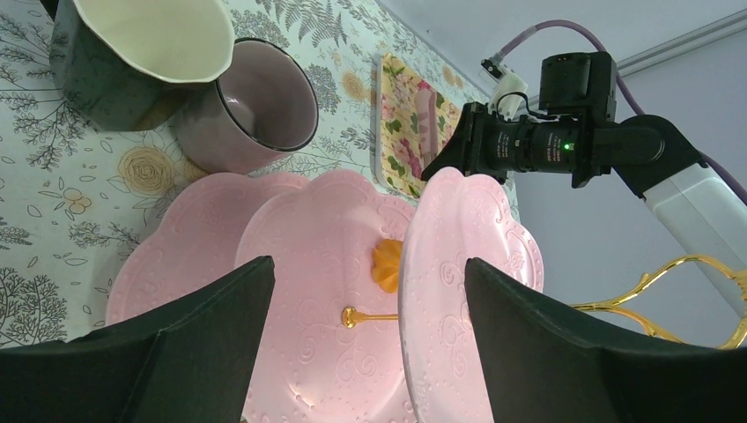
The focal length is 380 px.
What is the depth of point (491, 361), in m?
0.116
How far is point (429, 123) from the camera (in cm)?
61.0
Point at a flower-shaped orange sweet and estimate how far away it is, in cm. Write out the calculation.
Position in the image: (388, 251)
Edge pixels: (382, 289), (388, 239)
Size in the image = sqrt((388 - 382)^2 + (289 - 239)^2) = 50 px
Actual size: about 3.8 cm
Distance from the camera = focal length * actual size / size in the image = 380 * 3.8 / 50 = 28.9 cm
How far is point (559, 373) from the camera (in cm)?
7.4
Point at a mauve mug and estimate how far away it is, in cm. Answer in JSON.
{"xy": [262, 119], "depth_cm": 34.6}
